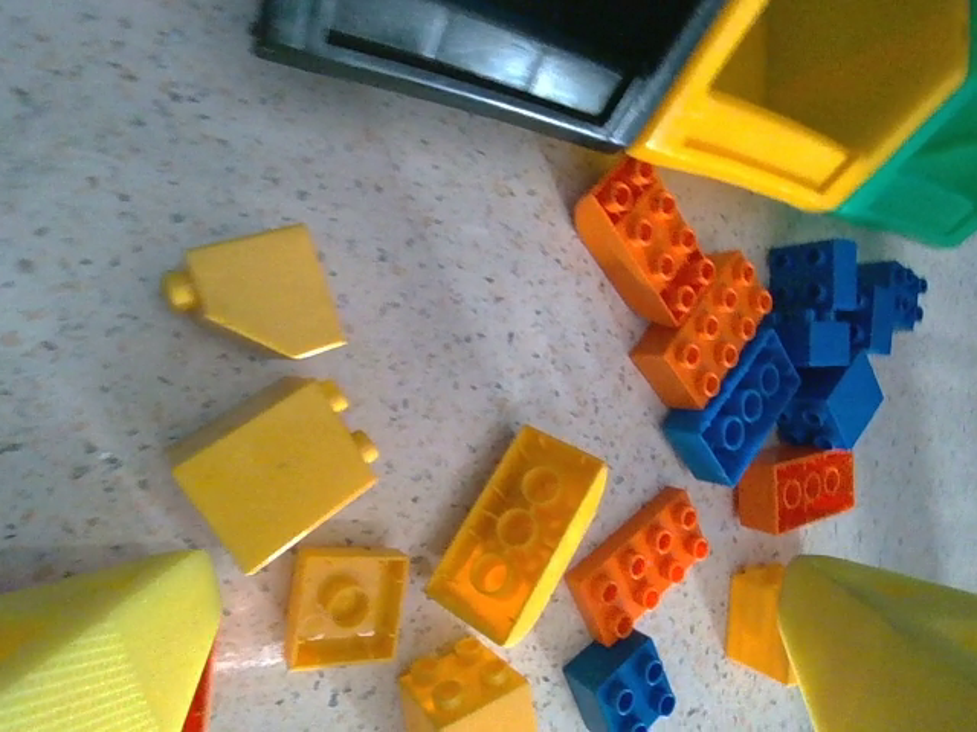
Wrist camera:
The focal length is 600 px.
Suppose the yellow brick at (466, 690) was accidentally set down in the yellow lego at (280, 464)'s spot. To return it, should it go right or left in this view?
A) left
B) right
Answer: B) right
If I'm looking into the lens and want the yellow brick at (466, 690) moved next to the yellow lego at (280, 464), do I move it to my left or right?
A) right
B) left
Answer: A) right
